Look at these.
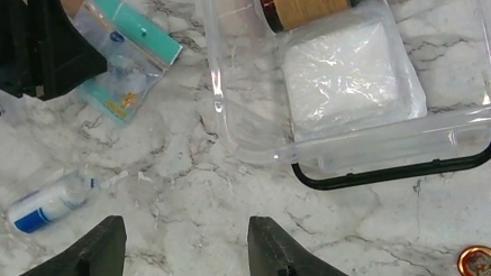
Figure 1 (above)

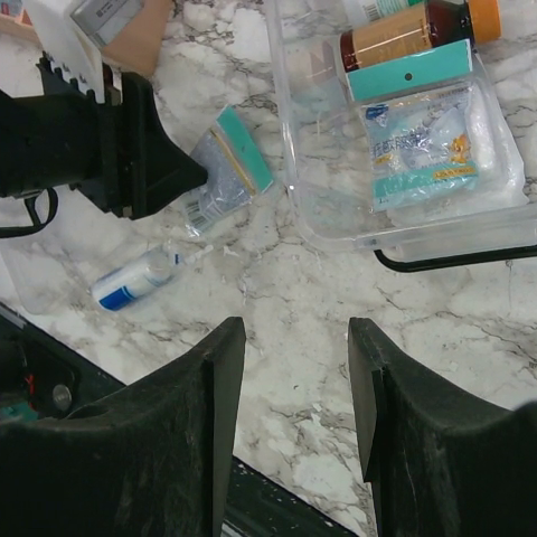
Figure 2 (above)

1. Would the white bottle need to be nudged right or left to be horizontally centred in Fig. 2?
Right.
